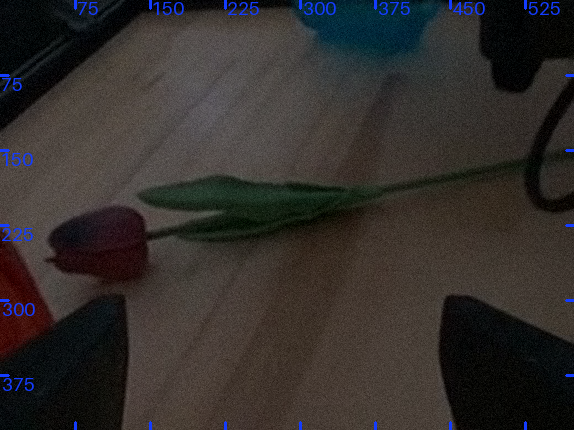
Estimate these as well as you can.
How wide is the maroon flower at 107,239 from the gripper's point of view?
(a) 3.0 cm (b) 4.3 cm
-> (b)
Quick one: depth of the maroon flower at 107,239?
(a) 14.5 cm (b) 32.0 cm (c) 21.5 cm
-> (b)
